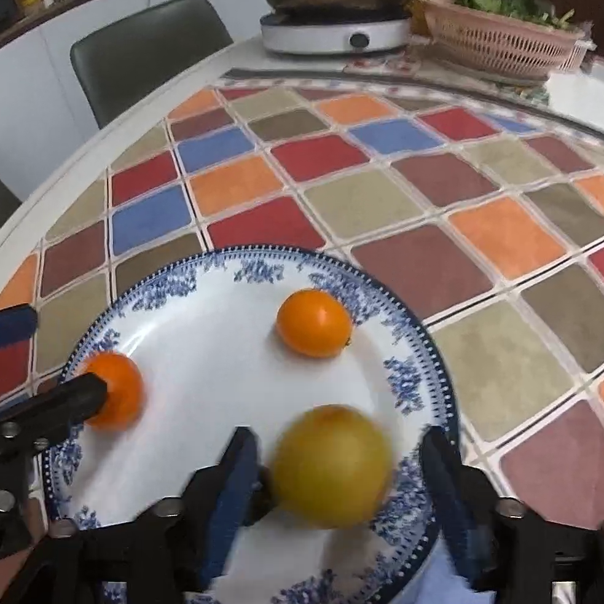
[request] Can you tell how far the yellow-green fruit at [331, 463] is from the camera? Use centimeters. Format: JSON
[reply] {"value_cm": 12.0}
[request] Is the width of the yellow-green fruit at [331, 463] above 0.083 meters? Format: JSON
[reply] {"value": false}
